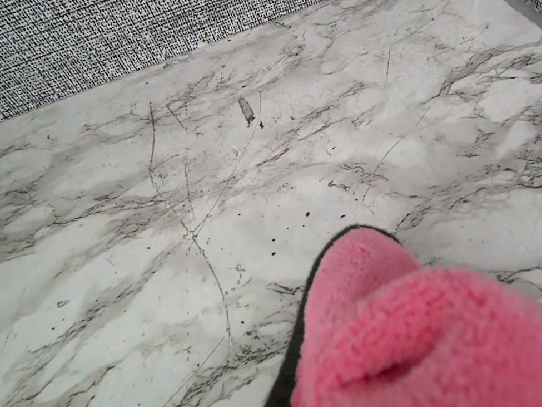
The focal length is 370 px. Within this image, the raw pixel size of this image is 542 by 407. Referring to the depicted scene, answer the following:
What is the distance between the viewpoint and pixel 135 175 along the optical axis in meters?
0.386

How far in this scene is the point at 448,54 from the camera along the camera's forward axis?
0.329m

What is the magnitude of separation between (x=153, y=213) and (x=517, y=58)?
1.133ft

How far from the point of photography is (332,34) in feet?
1.370

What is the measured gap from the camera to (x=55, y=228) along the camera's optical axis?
1.236 ft

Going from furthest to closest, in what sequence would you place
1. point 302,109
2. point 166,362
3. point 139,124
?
point 139,124
point 302,109
point 166,362

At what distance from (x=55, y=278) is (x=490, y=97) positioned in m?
0.375

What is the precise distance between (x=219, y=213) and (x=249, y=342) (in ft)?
0.351

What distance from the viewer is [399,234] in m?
0.241

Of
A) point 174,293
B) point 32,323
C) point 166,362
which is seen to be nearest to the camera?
point 166,362

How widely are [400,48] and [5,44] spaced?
440 mm

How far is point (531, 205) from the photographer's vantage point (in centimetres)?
21.3

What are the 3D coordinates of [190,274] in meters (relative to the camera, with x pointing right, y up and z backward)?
(-0.054, -0.047, -0.291)

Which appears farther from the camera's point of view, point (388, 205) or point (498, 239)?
point (388, 205)

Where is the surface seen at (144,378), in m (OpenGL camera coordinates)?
(-0.074, -0.100, -0.258)

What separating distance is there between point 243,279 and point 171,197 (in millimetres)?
114

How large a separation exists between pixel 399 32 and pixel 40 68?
1.388 feet

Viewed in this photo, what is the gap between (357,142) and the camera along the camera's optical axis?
12.06 inches

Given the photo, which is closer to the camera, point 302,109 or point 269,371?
point 269,371

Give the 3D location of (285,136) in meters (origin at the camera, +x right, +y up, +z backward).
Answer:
(0.016, 0.057, -0.345)

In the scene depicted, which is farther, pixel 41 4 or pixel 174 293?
pixel 41 4

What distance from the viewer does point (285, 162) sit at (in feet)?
1.062

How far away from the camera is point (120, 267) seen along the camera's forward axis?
32.2cm
